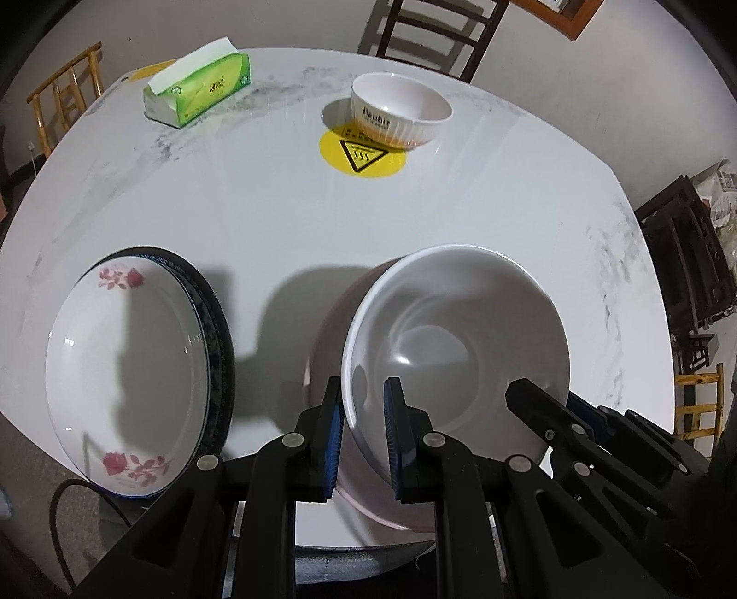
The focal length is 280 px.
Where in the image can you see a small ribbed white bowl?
(398, 112)

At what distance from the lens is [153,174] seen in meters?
0.221

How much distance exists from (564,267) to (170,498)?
401 mm

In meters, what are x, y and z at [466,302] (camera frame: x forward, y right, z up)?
(0.153, 0.056, 0.006)

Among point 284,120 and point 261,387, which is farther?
point 284,120

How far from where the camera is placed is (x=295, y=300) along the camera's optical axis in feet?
0.702

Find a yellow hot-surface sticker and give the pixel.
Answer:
(364,155)

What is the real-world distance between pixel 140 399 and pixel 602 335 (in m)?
0.502

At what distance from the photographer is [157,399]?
161 mm

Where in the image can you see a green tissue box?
[197, 88]

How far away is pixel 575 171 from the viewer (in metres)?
0.401

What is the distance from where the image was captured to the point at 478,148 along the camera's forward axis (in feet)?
1.081

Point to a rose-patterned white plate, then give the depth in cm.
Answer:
(129, 368), 16.2 cm

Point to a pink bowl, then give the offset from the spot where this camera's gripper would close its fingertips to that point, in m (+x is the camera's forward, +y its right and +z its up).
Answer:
[332,332], offset (0.030, -0.019, 0.024)

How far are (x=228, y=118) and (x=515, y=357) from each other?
0.393 metres

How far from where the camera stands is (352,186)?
25.9 centimetres

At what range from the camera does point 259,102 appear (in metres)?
0.281

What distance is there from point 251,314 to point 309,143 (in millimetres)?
201

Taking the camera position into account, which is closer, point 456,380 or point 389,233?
point 456,380

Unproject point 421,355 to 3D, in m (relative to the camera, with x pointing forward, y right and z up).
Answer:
(0.164, 0.032, -0.025)

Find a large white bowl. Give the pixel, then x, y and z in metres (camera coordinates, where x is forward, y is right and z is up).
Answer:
(460,332), at (0.164, 0.056, -0.012)

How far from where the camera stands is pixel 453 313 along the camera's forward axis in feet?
0.519

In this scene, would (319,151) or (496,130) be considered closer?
(319,151)
